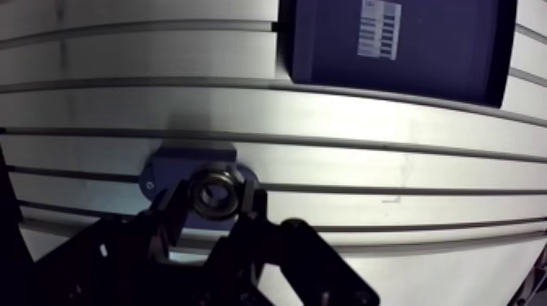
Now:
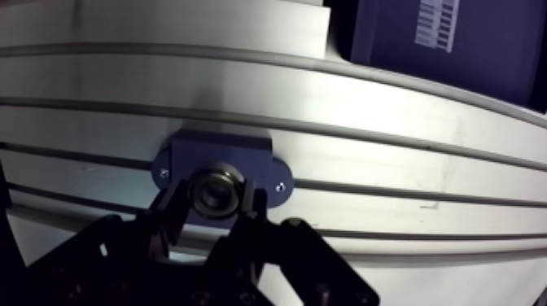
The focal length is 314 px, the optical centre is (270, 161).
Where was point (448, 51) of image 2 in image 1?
[393, 58]
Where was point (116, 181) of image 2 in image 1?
[111, 194]
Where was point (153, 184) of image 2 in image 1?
[142, 194]
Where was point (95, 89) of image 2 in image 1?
[86, 117]
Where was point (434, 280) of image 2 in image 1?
[406, 267]
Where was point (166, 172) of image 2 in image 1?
[151, 183]
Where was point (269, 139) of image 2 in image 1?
[234, 151]
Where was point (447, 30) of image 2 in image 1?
[390, 39]
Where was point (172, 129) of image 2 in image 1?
[154, 148]
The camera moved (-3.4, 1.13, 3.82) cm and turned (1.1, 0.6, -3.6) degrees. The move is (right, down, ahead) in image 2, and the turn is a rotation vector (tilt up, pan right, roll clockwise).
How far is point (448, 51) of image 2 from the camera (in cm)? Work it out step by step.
Same point in image 1: (393, 58)
Lens distortion: too large to triangulate
Estimated depth ≈ 21.1 cm
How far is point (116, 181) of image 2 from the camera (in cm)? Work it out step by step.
Same point in image 1: (111, 194)
Lens distortion: too large to triangulate
Estimated depth ≈ 26.2 cm
